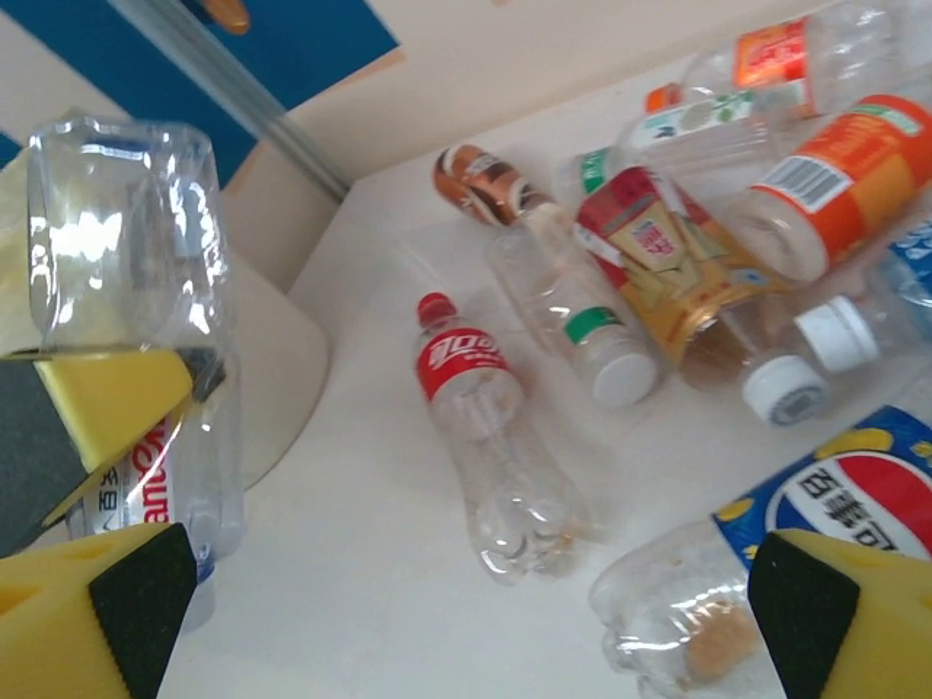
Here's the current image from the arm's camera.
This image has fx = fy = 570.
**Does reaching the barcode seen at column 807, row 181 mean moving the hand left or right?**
Right.

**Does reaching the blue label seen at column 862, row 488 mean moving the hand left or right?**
Right.

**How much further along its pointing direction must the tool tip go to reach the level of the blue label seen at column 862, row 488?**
Around 8.2 cm.

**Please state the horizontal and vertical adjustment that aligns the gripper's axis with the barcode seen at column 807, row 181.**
Right: 16.1 cm / up: 2.2 cm.

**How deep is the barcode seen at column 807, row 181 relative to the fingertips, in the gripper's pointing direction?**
Around 21.1 cm.

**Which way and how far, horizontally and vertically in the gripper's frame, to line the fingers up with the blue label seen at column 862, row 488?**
Right: 13.2 cm / down: 5.5 cm.

